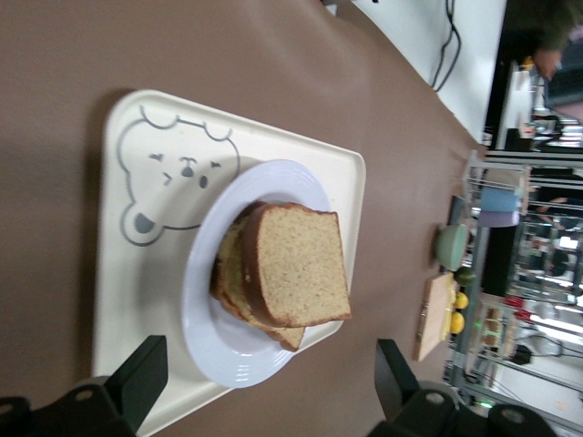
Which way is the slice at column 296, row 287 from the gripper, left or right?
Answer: Right
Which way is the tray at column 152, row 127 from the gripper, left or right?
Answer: Left
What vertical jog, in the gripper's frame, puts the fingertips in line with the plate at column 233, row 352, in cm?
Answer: Down 7.3 centimetres
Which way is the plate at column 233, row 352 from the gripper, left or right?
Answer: Left
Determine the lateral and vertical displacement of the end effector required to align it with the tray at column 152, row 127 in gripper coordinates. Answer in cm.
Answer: Left 9.2 centimetres and up 12.3 centimetres
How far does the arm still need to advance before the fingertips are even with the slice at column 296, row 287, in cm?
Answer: Approximately 14.2 centimetres
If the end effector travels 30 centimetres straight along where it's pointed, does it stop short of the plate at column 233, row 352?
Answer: No
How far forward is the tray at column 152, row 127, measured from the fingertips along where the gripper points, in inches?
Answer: Approximately 4.0 inches
